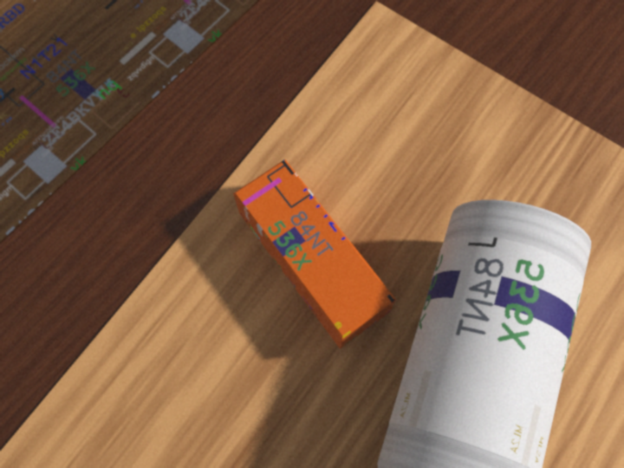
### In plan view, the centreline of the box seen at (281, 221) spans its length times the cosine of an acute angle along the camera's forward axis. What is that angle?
35 degrees

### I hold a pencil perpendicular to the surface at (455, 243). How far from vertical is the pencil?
62 degrees

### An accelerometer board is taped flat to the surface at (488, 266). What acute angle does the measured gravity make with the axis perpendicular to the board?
25 degrees

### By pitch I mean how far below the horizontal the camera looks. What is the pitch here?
71 degrees

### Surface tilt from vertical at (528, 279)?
85 degrees

